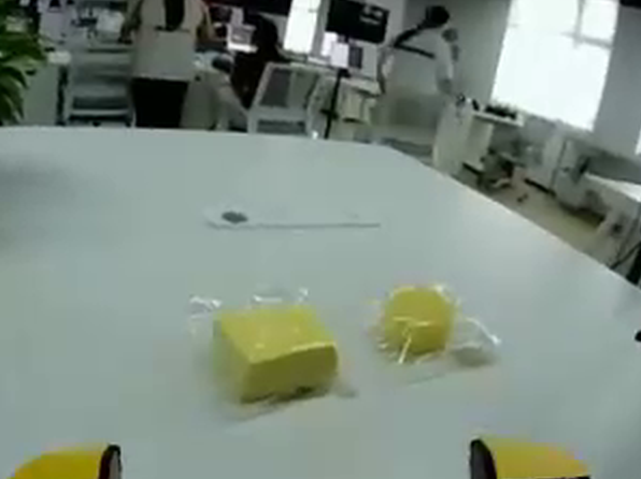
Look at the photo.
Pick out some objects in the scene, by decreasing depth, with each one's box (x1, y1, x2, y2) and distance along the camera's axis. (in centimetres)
1. white office chair: [370, 84, 447, 165]; 336.7 cm
2. white office chair: [219, 62, 331, 135]; 289.1 cm
3. white office chair: [60, 60, 133, 125]; 279.6 cm
4. yellow block: [381, 288, 456, 359]; 43.8 cm
5. yellow block: [213, 305, 338, 402]; 34.8 cm

